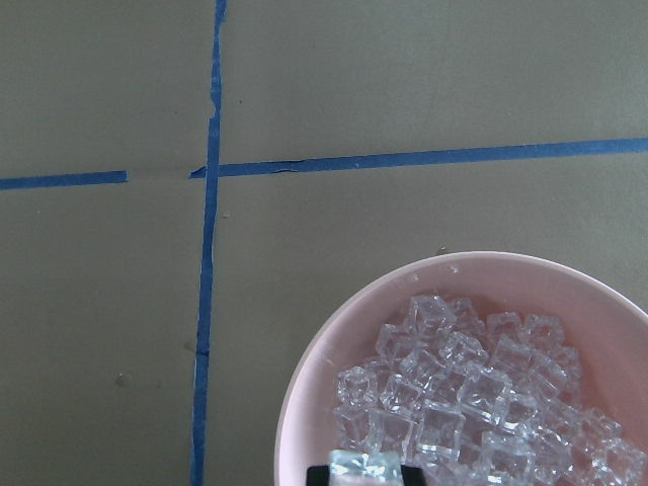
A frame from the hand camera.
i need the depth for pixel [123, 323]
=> Roughly 356 millimetres from the viewpoint.
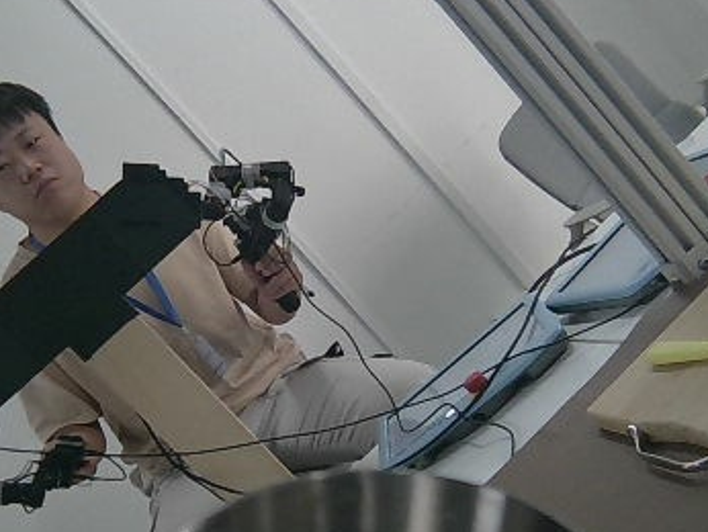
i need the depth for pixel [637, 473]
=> Roughly 600 millimetres from the viewpoint.
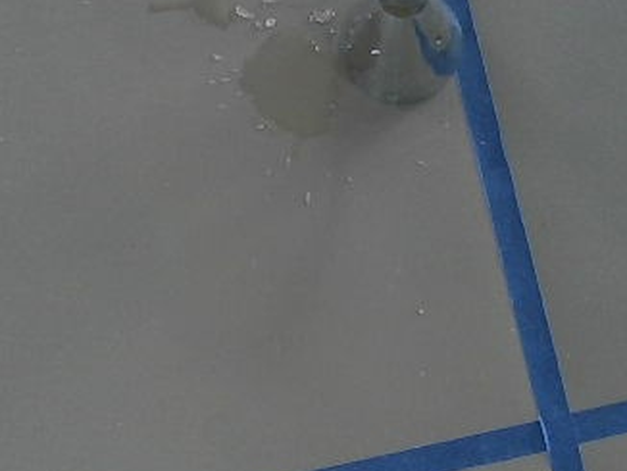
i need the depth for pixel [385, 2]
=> Roughly 243 millimetres from the viewpoint.
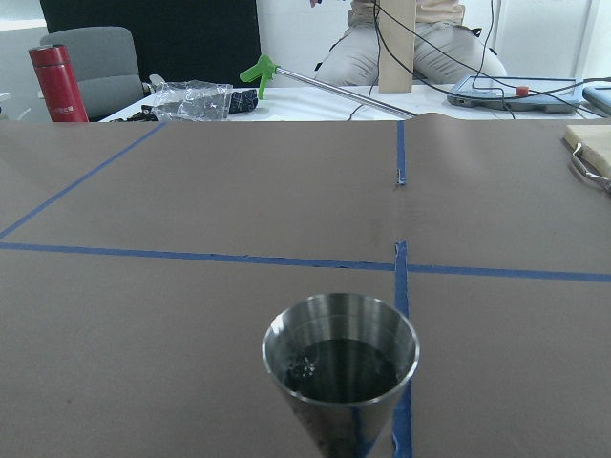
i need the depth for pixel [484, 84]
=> Roughly 1150 millimetres from the viewpoint.
